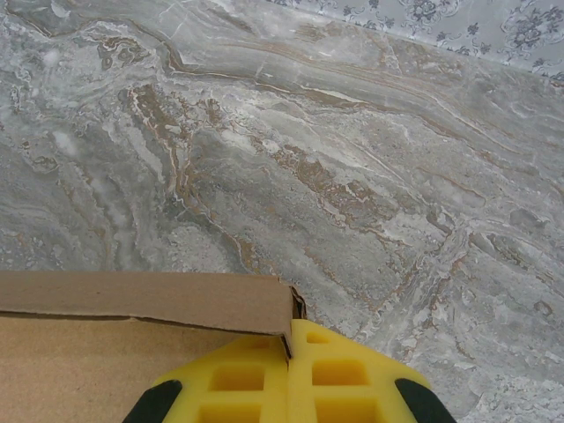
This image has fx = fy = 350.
Prompt: In terms of distance from the camera, by what margin does pixel (x=426, y=230) exceed pixel (x=204, y=376) (centimetres)? Just the number.
Response: 23

Prompt: Find the real distance, not the image one, between pixel (x=204, y=376) and pixel (x=252, y=109). Give it in centimetres. Just the number.
Response: 30

Prompt: Need to know how much deeper pixel (x=442, y=39) is than pixel (x=252, y=109). Give it in centimetres. Just the number.
Response: 6

Prompt: Could you check if pixel (x=219, y=55) is closer to the camera than 20 centimetres?
Response: nope

Prompt: Can you tell how far pixel (x=326, y=23) is from the camera (centimetres)? Just the number.
Response: 40

Prompt: Estimate how far pixel (x=326, y=23) lies from pixel (x=219, y=55) in the physical scene. Give it in centimetres. Just the number.
Response: 13

Prompt: Give me the range from the camera to pixel (x=473, y=86). Give it in centimetres. Just the number.
Response: 37

